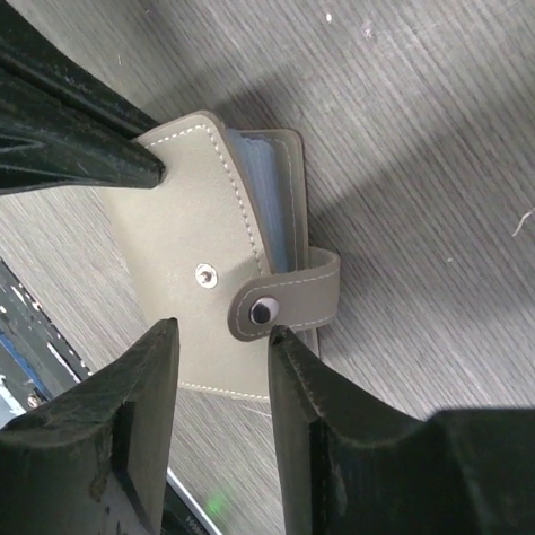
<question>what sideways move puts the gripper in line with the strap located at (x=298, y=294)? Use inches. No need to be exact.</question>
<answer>For the strap located at (x=298, y=294): 1 inch to the right.</answer>
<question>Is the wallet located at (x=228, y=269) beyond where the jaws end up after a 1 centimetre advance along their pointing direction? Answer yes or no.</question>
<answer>yes</answer>
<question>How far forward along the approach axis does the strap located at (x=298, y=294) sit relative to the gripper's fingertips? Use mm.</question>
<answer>That'd be 10 millimetres.</answer>
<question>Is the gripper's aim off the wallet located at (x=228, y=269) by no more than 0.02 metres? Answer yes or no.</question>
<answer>yes</answer>
